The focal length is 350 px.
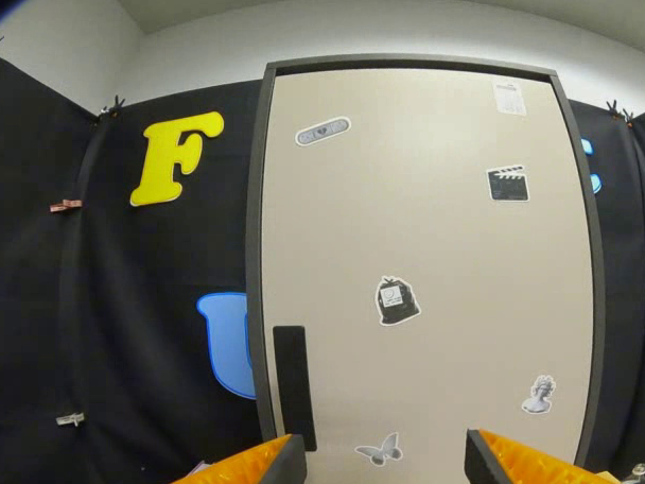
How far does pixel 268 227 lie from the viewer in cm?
34.9

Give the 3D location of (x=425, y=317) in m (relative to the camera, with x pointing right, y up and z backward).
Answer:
(0.097, -0.081, -0.309)

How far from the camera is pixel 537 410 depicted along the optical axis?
0.269 meters

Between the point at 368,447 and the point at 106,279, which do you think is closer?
the point at 368,447

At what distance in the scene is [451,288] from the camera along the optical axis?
1.018ft

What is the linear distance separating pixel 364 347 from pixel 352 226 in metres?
0.134

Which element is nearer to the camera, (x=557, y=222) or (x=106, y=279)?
(x=557, y=222)

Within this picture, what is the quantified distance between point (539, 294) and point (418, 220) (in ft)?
0.494

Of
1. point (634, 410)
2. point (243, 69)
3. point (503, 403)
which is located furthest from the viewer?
point (243, 69)

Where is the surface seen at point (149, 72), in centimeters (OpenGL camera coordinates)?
(-77.5, 84.9, -117.8)

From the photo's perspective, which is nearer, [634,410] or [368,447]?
[368,447]

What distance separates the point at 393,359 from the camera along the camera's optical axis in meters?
0.307

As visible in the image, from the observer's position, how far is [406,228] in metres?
0.328

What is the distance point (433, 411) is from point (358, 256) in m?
0.192

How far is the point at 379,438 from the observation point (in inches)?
11.55

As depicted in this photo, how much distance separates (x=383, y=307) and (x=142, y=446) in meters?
1.095

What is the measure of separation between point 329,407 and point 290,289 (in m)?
0.140

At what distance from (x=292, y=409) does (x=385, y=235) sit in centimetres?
22.0

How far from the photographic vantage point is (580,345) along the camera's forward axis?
27.4cm

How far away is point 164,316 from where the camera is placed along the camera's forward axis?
93.0 cm

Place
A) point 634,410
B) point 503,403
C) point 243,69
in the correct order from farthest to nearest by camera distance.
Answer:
point 243,69, point 634,410, point 503,403

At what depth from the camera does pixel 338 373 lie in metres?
0.312

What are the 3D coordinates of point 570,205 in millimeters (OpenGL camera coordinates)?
(260, 56, -304)
